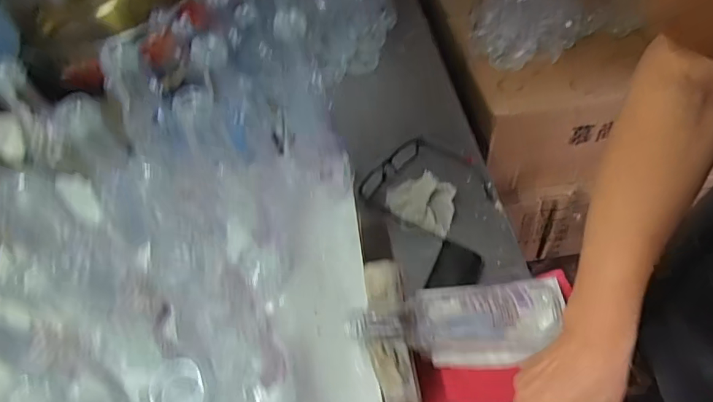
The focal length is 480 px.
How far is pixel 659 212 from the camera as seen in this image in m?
0.341

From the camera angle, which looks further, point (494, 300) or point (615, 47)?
point (615, 47)

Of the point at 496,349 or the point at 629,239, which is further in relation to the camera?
the point at 496,349

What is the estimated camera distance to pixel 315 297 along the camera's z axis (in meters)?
0.488

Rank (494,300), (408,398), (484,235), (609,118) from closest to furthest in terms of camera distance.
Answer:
(408,398)
(494,300)
(484,235)
(609,118)

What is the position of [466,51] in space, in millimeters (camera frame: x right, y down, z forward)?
(239, -325, 1041)

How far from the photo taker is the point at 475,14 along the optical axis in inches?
40.23

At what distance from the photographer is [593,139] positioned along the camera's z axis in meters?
0.970

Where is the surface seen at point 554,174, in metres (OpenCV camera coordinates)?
(0.421, -0.057, 1.010)

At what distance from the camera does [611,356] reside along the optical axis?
356 mm

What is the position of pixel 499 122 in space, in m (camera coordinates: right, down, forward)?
(0.266, -0.147, 0.886)

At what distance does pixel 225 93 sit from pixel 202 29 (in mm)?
372

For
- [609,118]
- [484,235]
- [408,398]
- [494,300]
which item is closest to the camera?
[408,398]

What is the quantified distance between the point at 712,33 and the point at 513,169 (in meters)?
0.715

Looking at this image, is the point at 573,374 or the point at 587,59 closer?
the point at 573,374

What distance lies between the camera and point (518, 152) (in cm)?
95.2

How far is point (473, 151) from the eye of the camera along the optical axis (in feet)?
2.384

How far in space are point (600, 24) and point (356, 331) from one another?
3.138 feet

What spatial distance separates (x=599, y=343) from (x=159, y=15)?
63.4 cm

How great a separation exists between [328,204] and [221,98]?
18.2 centimetres

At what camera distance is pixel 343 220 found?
545 mm

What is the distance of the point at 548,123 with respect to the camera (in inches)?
35.74

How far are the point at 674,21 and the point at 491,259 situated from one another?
0.359 metres
